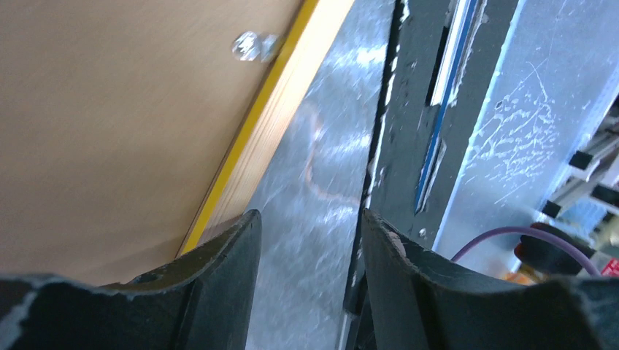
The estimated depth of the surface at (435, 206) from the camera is 11.7 inches.
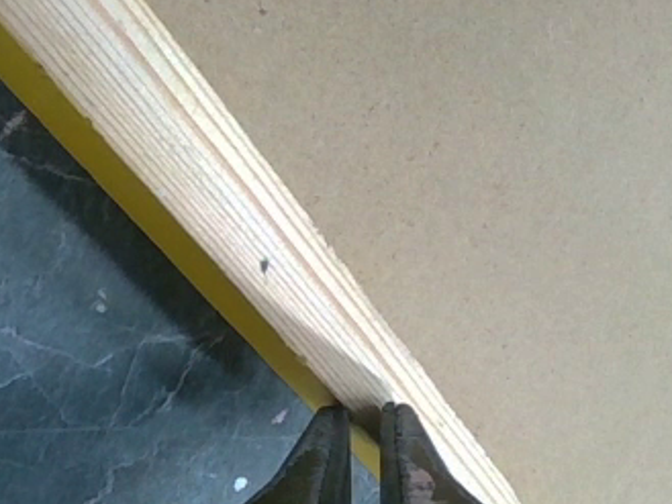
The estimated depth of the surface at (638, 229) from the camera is 7.9 inches.
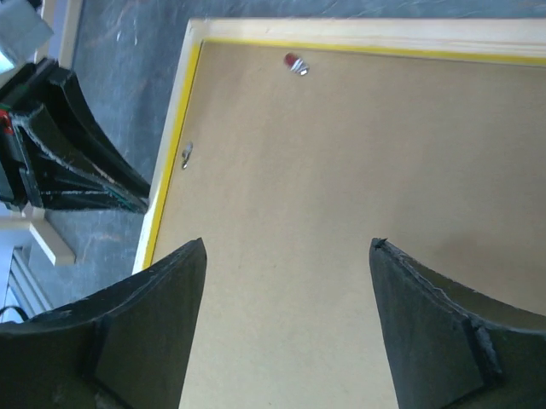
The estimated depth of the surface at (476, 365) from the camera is 2.5 inches.
